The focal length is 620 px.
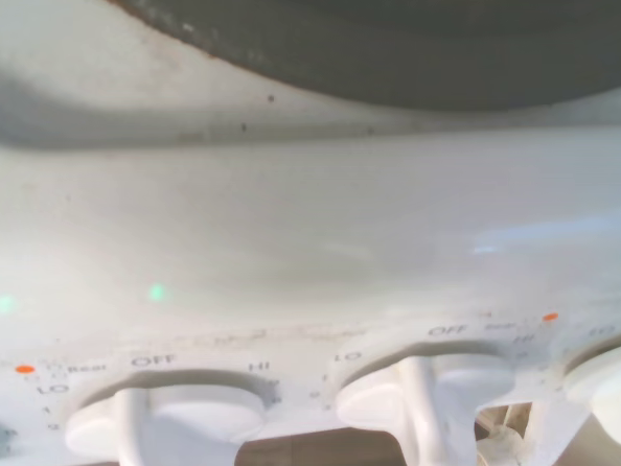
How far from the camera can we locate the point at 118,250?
4.42 inches

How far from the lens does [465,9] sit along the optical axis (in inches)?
5.19

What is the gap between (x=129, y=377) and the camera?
14.6 cm

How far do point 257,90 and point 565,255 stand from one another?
7.4 centimetres

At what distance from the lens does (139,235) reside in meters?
0.112

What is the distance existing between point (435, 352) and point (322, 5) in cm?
9.0

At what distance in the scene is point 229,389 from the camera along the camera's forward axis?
15.2 centimetres

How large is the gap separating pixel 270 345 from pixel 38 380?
52 millimetres

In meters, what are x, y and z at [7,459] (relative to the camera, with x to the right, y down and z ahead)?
(-0.086, 0.064, 0.179)

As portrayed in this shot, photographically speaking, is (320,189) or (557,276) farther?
(557,276)

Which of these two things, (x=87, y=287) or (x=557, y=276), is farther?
(x=557, y=276)

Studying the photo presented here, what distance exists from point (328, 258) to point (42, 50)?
0.068 metres

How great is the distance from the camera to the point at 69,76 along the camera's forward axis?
123 mm

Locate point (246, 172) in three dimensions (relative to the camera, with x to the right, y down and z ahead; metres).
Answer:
(-0.012, -0.011, 0.116)

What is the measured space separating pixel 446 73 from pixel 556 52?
2.4cm

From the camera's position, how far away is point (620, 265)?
0.139 m

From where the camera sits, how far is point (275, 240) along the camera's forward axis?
0.118 meters

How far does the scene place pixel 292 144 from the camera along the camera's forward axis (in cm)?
11.9

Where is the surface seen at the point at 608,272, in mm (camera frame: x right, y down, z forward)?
(67, 9, 140)

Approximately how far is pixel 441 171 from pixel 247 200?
0.127ft
